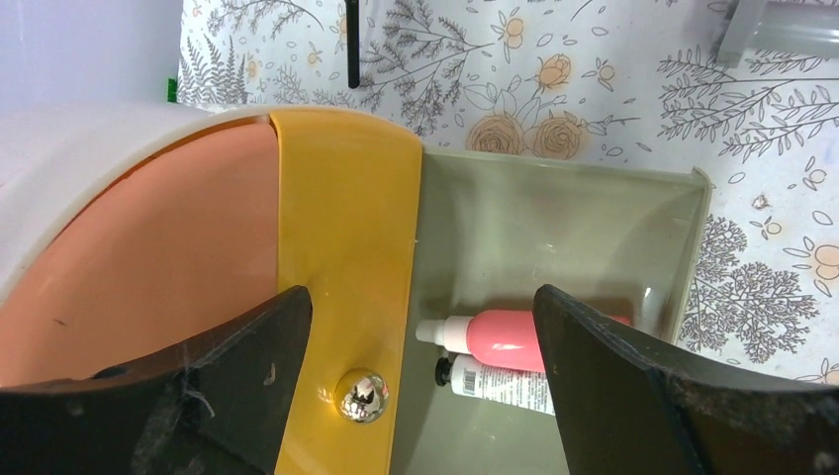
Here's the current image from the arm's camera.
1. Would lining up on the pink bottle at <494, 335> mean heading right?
yes
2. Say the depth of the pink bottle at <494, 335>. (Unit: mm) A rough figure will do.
247 millimeters
